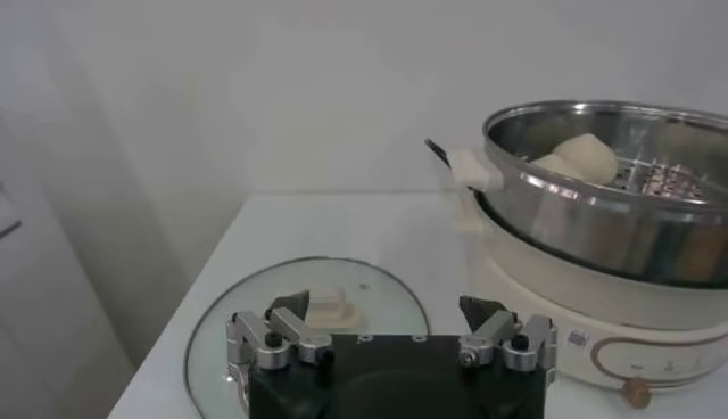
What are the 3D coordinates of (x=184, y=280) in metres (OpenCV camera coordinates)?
(-0.423, 0.162, 0.870)

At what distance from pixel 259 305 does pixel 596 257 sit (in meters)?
0.386

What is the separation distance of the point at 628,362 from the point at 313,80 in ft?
1.923

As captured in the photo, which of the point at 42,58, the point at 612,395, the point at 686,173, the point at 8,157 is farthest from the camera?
the point at 42,58

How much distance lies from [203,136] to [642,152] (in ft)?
2.306

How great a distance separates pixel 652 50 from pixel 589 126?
0.255m

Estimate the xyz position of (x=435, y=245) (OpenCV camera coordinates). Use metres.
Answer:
(0.113, 0.056, 0.610)

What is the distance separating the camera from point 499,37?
608mm

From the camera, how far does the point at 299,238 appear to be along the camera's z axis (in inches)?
24.65

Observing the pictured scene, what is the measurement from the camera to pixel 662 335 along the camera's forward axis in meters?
0.339

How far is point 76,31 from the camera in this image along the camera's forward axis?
61.4 centimetres

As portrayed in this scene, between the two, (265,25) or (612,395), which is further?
(265,25)

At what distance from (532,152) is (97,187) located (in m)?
0.811

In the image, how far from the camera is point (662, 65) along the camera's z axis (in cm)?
62.1

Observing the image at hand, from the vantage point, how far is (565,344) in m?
0.376

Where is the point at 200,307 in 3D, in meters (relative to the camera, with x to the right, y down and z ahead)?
(-0.219, 0.128, 0.493)

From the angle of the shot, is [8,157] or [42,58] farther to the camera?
[42,58]

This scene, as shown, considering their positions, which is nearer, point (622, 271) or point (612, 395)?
point (622, 271)

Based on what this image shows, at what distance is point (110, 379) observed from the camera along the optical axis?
2.419 ft

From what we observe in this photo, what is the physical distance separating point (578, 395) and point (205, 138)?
2.278ft

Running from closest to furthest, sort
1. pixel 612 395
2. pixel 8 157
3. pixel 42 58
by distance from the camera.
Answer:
1. pixel 612 395
2. pixel 8 157
3. pixel 42 58

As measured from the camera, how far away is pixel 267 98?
0.667m

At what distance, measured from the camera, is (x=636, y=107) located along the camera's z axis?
480 mm
